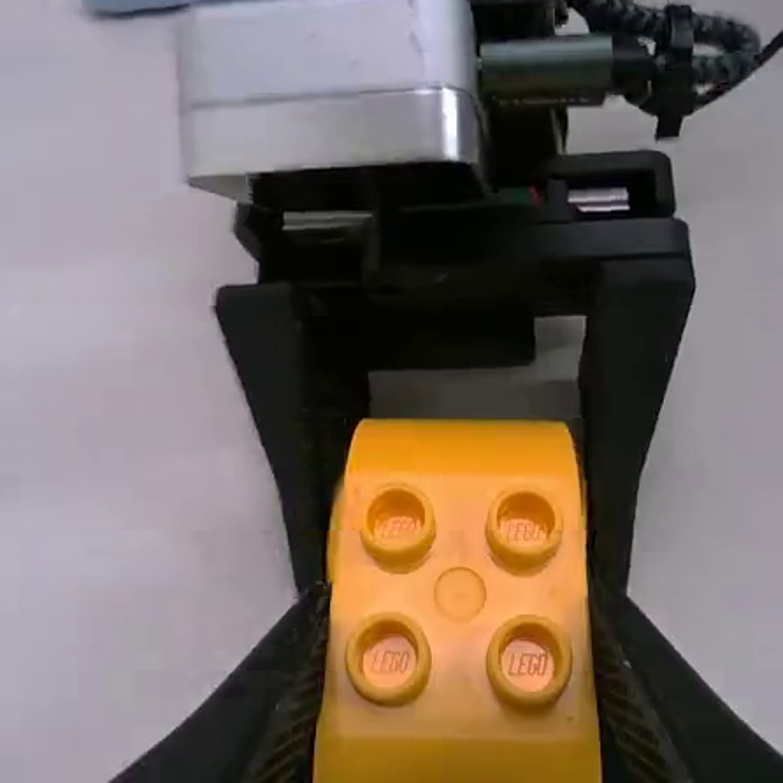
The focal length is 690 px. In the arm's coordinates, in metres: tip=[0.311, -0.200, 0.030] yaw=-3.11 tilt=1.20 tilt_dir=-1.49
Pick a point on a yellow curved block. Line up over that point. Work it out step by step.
Yellow curved block: at (460, 590)
Going straight down, the gripper lands at: (460, 617)
Error right in the picture ≈ 0.002 m
Error up in the picture ≈ -0.002 m
Picture right, in the arm's axes = (cos(yaw), sin(yaw)) = (cos(-3.11), sin(-3.11)) = (-1.000, -0.032)
Picture up, in the arm's axes = (-sin(yaw), cos(yaw)) = (0.032, -1.000)
Move = error right · picture right + error up · picture up = 0.002 · (-1.000, -0.032) + (-0.002) · (0.032, -1.000) = (-0.002, 0.002) m
New position = tip + move = (0.311, -0.200) + (-0.002, 0.002) = (0.309, -0.198) m
Distance to move = √((-0.002)² + 0.002²) = 0.003 m
Lined up before moving (within 0.02 m)? 0.003 < 0.02, so yes
